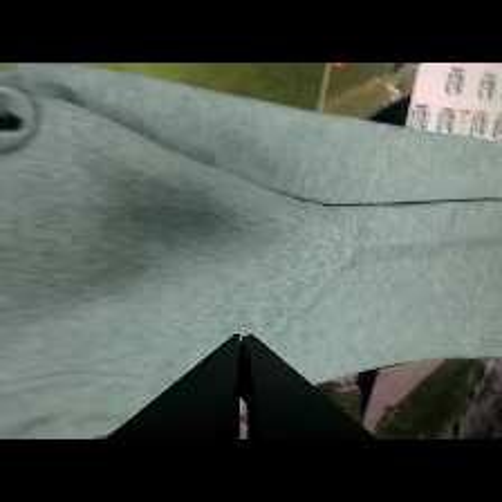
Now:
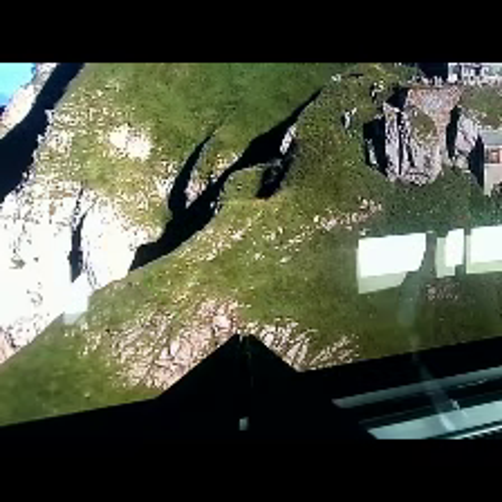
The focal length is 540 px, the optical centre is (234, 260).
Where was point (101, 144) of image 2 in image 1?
out of view
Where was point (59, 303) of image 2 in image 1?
out of view
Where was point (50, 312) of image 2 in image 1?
out of view
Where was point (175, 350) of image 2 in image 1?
out of view
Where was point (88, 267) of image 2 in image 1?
out of view
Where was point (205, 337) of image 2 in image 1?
out of view
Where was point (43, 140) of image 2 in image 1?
out of view
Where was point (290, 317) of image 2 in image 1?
out of view
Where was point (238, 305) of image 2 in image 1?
out of view
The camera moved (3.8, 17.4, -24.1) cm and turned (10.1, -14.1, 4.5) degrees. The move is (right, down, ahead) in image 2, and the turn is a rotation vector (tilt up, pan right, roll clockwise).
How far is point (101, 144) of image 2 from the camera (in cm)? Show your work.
Same point in image 1: out of view, so can't triangulate
Depth ≈ 47.4 cm
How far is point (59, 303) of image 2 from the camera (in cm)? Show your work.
Same point in image 1: out of view, so can't triangulate
Depth ≈ 47.8 cm
